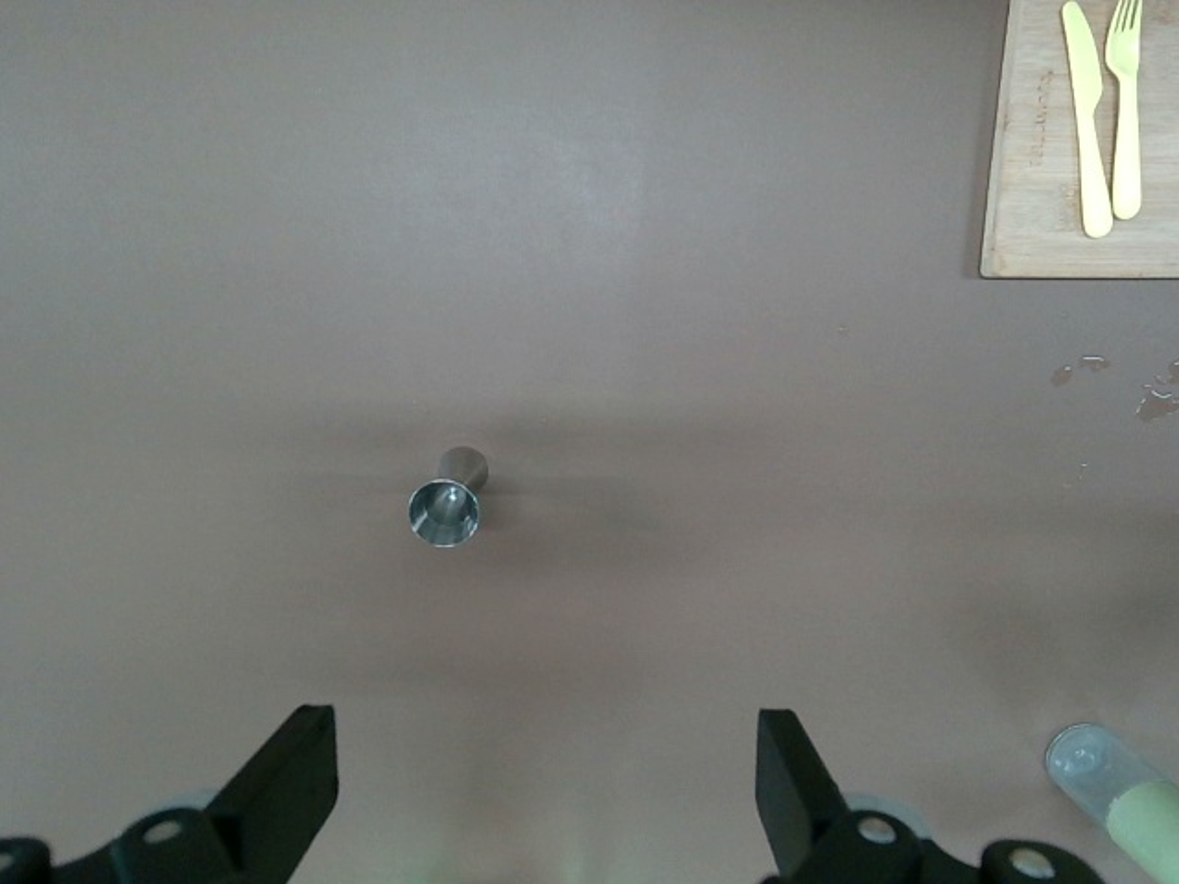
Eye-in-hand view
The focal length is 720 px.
the metal jigger width estimate (cm) = 4.2
point-to-point distance the wooden cutting board @ (1034, 238)–the metal jigger @ (444, 507) (cm) = 50.0
